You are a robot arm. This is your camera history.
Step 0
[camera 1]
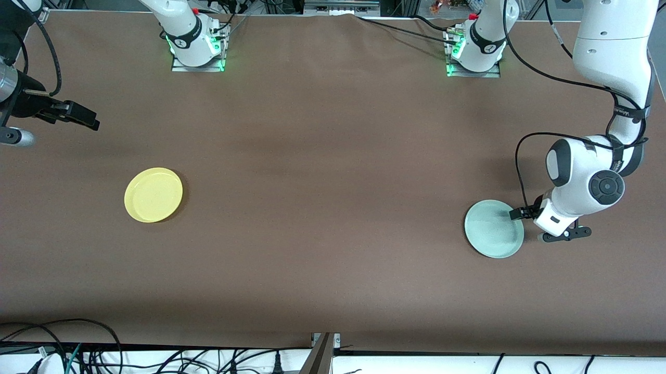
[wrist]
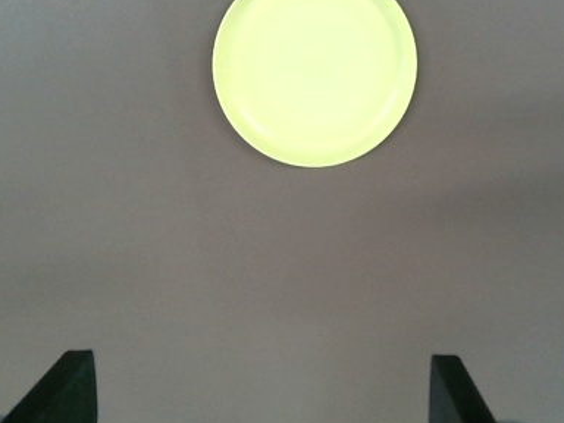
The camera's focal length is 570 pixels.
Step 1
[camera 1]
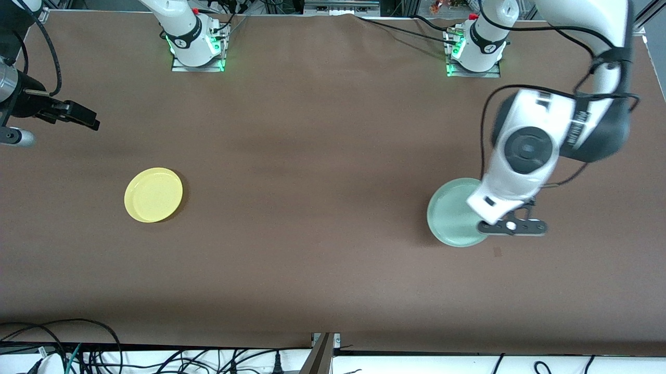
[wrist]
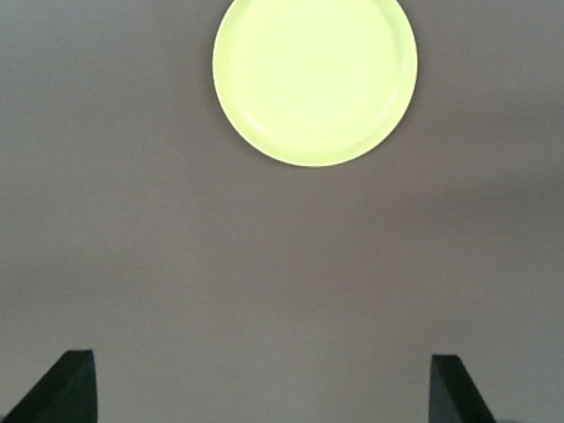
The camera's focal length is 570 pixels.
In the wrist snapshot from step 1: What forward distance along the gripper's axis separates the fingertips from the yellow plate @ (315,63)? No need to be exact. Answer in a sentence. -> That'd be 38 cm.
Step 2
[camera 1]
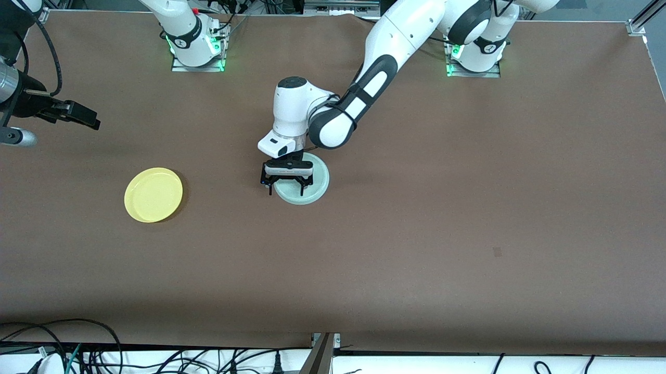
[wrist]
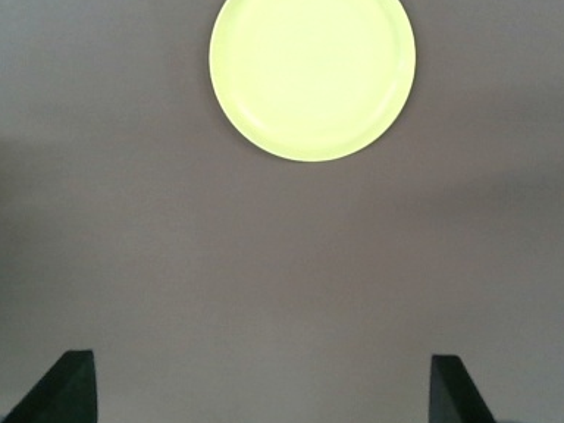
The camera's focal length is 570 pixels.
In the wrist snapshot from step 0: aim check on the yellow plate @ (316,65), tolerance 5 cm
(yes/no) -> no
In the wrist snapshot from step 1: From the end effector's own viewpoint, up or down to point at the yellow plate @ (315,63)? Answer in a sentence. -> That's a move up.
